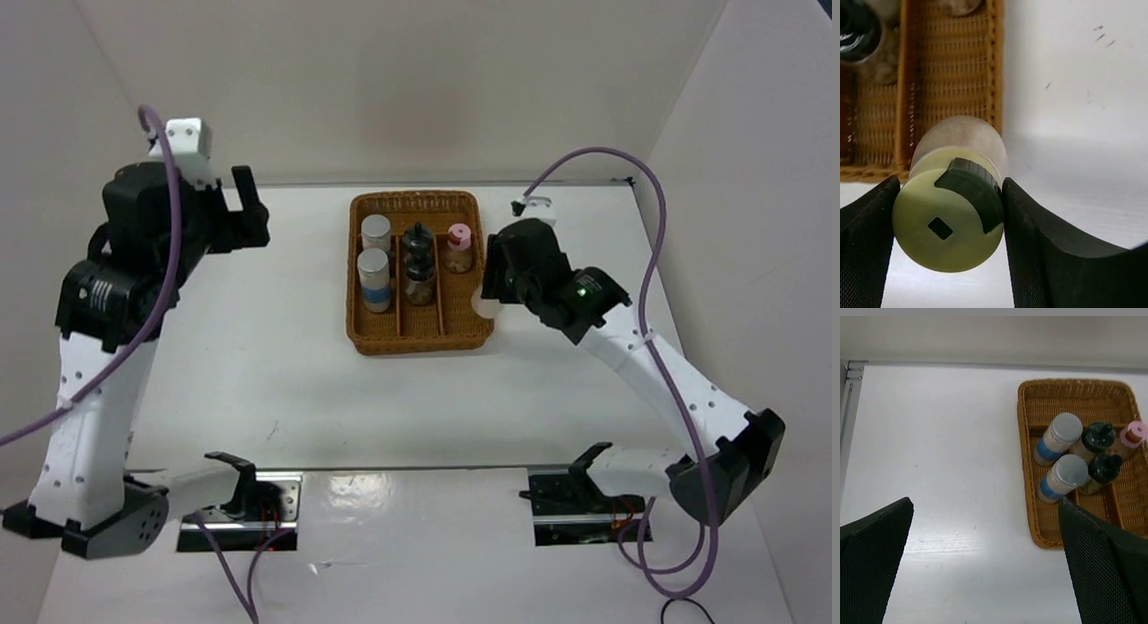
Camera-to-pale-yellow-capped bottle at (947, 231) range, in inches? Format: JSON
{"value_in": 5.1}

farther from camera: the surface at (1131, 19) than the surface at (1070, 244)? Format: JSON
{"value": true}

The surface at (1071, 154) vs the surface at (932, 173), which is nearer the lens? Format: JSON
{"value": "surface at (932, 173)"}

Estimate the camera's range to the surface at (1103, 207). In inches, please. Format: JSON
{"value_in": 14.8}

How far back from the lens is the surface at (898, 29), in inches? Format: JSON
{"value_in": 15.0}

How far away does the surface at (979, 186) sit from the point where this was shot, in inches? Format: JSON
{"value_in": 5.0}

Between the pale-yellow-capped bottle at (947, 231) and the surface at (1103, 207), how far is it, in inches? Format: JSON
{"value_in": 11.2}

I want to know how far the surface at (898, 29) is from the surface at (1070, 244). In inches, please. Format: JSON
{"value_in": 14.8}

